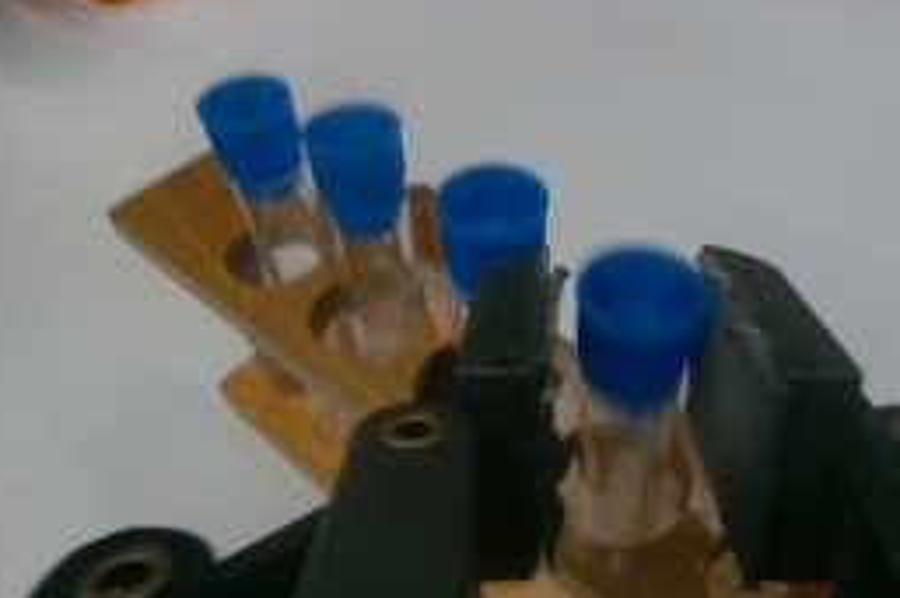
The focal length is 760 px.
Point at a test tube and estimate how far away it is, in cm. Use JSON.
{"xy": [246, 117], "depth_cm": 13.2}
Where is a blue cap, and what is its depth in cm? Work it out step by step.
Pixel: (639, 288)
Endpoints: (644, 250), (644, 410)
Span in the image = 410 − 250 = 160 px
Real span ≈ 2.0 cm
Distance = focal length × real span ÷ span in the image = 760 × 2.0 ÷ 160 = 9.5 cm
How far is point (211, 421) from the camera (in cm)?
23.9
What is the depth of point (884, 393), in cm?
23.1
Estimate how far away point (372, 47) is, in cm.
39.1
